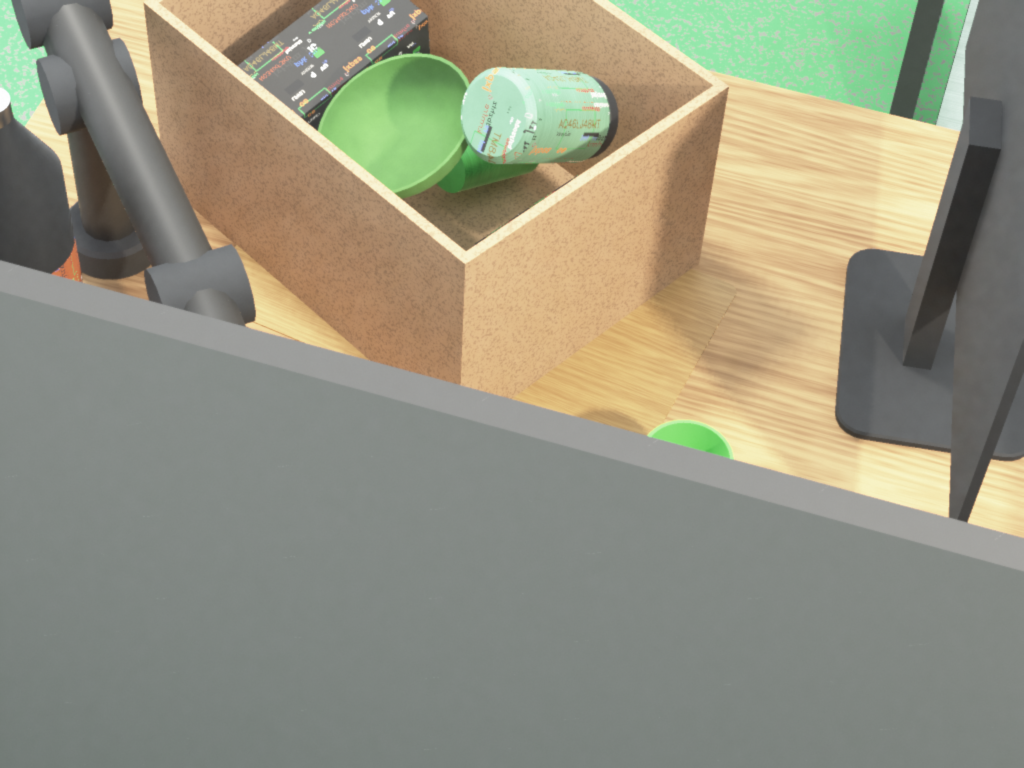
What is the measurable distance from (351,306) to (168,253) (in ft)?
0.643

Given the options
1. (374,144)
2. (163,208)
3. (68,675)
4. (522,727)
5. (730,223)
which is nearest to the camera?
(522,727)

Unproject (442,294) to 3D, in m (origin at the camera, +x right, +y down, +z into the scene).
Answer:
(-0.055, -0.071, 1.635)

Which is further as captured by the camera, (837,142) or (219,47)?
(837,142)

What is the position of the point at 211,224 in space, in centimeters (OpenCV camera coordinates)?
(-27.5, -14.6, 189.4)

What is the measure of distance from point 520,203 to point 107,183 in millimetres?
385

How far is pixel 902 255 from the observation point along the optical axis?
1894 mm

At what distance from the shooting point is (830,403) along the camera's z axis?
5.885 feet

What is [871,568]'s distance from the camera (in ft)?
3.430

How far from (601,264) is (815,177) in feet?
1.049

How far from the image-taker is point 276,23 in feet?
6.179

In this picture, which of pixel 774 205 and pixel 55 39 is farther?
pixel 774 205

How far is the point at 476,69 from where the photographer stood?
1975 mm

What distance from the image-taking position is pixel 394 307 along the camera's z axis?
5.608 feet

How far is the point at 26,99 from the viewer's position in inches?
126.59

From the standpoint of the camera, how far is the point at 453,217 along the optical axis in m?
1.909

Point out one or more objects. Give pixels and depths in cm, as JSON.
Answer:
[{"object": "bowl", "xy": [401, 121], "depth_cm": 178.1}]

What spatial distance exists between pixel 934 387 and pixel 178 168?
0.705 meters
